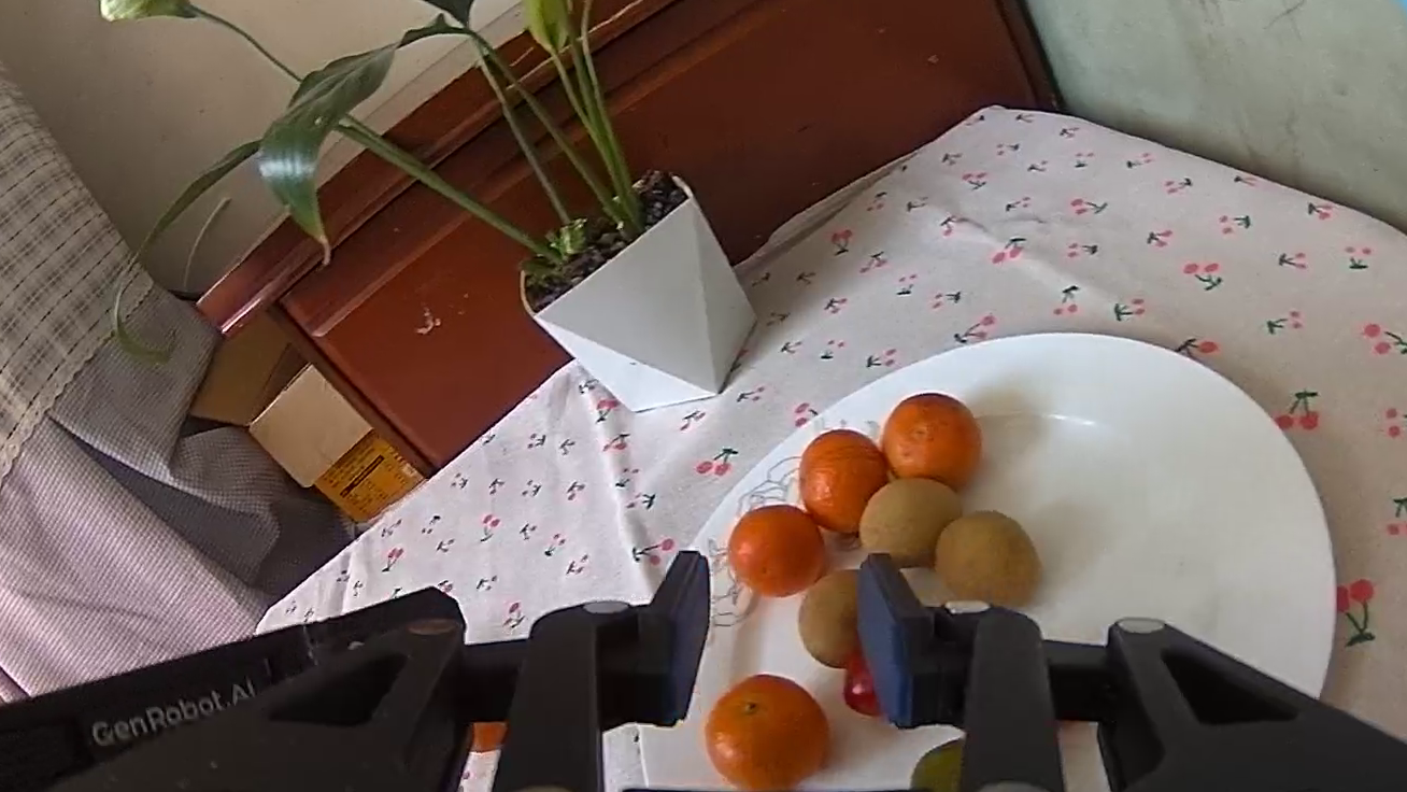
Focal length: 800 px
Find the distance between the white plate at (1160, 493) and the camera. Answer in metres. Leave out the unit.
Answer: 0.207
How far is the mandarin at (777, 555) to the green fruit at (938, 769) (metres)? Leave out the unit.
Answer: 0.092
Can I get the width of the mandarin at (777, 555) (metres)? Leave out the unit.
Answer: 0.030
